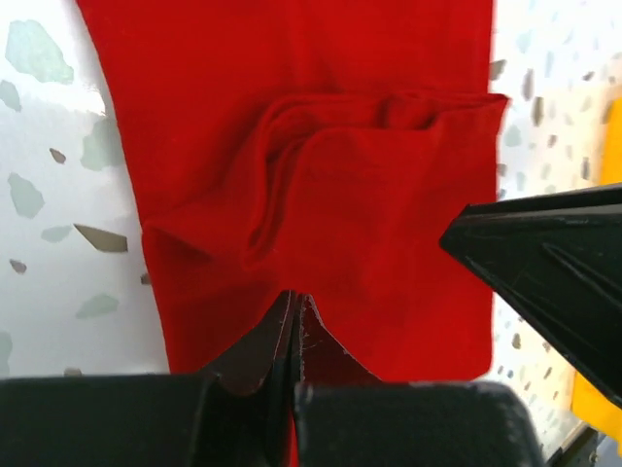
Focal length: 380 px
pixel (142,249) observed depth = 14 centimetres.
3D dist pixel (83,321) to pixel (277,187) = 9 centimetres.
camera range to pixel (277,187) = 15 centimetres.
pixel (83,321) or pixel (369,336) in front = Pixel (83,321).
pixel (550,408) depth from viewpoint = 40 centimetres.
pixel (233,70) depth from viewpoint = 14 centimetres.
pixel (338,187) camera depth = 17 centimetres.
